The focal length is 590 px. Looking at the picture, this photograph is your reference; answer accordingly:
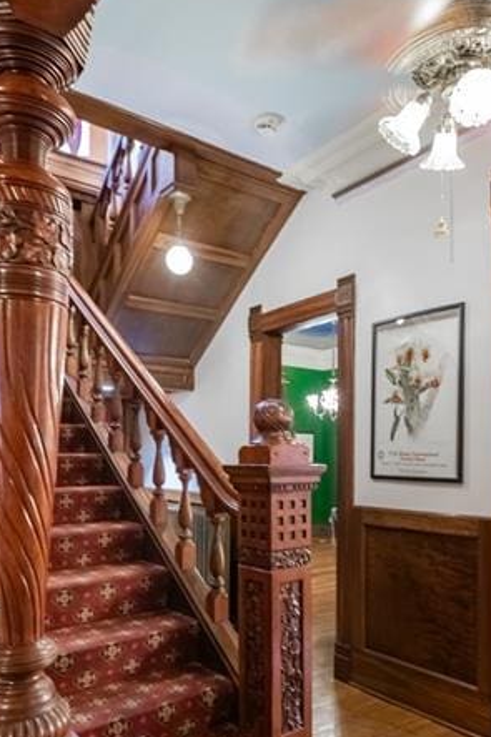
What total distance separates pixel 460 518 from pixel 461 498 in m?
0.10

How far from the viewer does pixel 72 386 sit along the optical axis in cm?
337

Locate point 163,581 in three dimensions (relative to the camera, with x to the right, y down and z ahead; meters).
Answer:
(-0.35, 0.92, 2.44)

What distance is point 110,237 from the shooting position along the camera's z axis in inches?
178

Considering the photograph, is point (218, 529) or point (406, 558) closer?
point (218, 529)

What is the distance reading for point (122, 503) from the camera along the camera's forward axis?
9.40 feet

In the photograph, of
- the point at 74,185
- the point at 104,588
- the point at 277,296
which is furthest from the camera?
the point at 74,185

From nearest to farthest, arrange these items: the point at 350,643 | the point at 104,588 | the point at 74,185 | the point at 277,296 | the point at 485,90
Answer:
1. the point at 485,90
2. the point at 104,588
3. the point at 350,643
4. the point at 277,296
5. the point at 74,185

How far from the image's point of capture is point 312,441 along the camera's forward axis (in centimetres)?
972

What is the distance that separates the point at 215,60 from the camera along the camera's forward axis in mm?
2737

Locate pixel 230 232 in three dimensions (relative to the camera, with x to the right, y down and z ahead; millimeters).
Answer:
(-93, -887, 4169)

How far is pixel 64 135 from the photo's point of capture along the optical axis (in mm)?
982

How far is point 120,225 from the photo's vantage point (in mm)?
4380

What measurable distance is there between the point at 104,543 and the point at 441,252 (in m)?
2.20

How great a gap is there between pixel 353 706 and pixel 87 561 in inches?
64.1

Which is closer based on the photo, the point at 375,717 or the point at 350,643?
the point at 375,717

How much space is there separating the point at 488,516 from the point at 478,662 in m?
0.70

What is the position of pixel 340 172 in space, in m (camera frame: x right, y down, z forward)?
(0.55, -1.10, 3.59)

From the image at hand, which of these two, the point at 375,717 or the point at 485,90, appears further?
the point at 375,717

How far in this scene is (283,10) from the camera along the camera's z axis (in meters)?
2.41

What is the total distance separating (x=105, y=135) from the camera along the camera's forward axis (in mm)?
5633

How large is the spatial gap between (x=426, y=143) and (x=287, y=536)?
7.41 ft

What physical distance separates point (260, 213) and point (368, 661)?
290 centimetres
